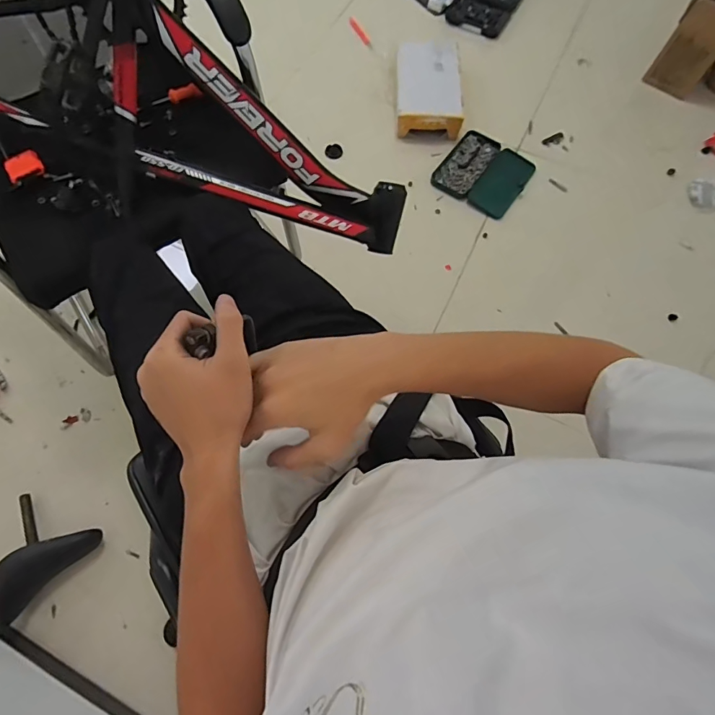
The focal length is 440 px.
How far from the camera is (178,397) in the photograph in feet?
1.017

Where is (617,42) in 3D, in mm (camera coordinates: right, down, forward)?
(831, -1017, 1480)

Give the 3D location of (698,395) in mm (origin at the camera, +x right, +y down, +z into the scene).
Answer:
(235, 26, 324)

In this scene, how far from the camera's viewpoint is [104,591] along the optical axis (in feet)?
2.909

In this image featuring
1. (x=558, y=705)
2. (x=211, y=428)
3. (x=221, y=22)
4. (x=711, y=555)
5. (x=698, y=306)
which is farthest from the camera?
(x=698, y=306)

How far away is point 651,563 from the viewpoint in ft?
0.741

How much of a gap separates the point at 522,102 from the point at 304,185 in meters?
1.072

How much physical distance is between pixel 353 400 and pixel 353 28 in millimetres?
1723

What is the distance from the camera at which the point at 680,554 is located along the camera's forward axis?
22.6 cm

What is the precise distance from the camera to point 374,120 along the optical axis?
144.1 cm

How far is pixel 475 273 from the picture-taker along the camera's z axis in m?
1.248

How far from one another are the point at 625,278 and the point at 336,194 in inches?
35.61

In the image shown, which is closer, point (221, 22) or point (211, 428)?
point (211, 428)

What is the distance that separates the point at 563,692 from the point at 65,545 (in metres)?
0.963

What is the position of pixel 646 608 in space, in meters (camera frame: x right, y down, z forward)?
(0.131, 0.114, 0.211)

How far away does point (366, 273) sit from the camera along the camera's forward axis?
1.179 m

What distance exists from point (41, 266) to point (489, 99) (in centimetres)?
142.2

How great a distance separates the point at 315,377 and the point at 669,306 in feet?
4.168

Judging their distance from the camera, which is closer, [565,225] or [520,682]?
[520,682]

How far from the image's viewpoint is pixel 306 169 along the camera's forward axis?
73.5cm

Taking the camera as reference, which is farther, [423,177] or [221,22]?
[423,177]

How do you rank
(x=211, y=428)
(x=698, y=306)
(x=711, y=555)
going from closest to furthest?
(x=711, y=555) → (x=211, y=428) → (x=698, y=306)

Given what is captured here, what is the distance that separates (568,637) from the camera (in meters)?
0.213
